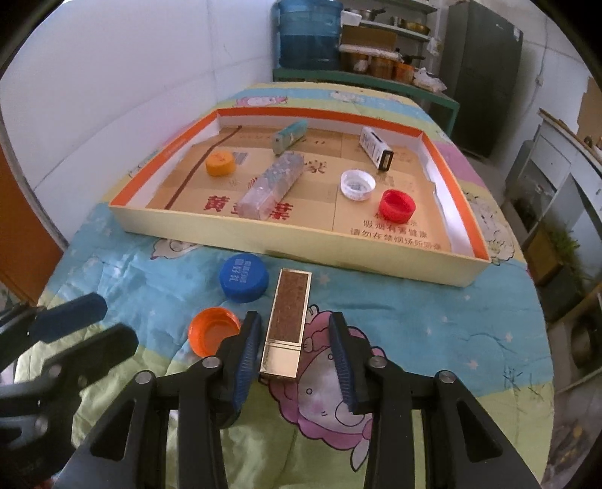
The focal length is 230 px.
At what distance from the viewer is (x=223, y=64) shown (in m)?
0.398

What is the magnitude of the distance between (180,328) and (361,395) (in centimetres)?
11.0

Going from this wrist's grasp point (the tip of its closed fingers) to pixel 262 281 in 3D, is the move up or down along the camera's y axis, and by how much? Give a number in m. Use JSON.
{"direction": "up", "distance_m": 0.022}

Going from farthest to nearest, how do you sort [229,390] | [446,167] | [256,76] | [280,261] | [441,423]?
[256,76] > [446,167] > [280,261] > [229,390] > [441,423]

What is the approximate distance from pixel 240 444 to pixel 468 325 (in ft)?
0.524

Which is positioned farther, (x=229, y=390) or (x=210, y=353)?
(x=210, y=353)

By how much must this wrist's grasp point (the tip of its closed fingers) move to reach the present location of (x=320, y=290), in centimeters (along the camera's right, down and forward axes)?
(1.3, -1.7, 1.1)

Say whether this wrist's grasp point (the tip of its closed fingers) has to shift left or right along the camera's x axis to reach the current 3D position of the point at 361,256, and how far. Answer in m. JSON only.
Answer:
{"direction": "right", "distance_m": 0.038}

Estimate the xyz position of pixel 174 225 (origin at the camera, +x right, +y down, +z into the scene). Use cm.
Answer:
(-8.7, -2.3, 14.7)

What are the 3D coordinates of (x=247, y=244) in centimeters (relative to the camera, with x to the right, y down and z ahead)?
(-3.2, -0.8, 14.9)

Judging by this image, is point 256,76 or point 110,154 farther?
point 256,76

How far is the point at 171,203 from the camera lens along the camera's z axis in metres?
0.190

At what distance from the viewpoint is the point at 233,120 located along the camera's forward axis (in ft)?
0.950

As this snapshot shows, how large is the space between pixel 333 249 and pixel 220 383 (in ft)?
0.315

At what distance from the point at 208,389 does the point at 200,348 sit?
0.176ft

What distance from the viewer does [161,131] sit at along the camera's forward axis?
0.969 ft

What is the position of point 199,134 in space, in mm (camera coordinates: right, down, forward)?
(-128, -162, 256)

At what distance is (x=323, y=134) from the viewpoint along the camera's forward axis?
0.274 meters

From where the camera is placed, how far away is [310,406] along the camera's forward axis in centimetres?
10.1

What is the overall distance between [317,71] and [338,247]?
0.940 metres

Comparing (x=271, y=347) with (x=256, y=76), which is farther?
(x=256, y=76)

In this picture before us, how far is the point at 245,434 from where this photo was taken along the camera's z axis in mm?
91

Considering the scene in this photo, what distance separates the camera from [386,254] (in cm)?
13.1

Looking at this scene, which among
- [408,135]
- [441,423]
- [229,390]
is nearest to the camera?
[441,423]

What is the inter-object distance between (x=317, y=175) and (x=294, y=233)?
10.2 centimetres

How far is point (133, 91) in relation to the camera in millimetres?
203

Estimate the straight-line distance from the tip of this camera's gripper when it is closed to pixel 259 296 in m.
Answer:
0.028
